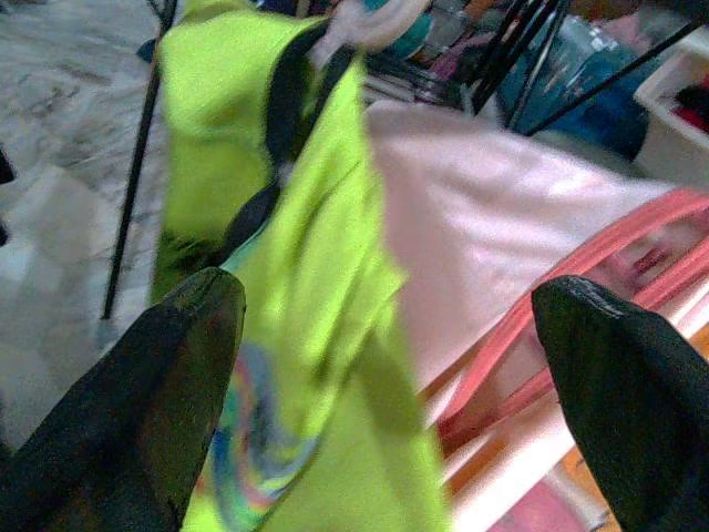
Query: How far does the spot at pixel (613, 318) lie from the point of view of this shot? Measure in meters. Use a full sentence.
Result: Along the camera's viewing axis, the spot at pixel (613, 318) is 0.08 m out.
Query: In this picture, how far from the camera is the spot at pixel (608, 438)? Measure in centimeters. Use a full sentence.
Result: Relative to the camera, the spot at pixel (608, 438) sits at a depth of 8 cm.
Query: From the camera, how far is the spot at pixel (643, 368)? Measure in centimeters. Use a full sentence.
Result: The spot at pixel (643, 368) has a depth from the camera of 7 cm.
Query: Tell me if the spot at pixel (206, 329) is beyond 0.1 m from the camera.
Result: No
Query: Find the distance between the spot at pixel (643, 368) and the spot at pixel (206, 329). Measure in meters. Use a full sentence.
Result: The segment joining the spot at pixel (643, 368) and the spot at pixel (206, 329) has a length of 0.07 m.
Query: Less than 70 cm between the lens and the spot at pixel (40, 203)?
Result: No
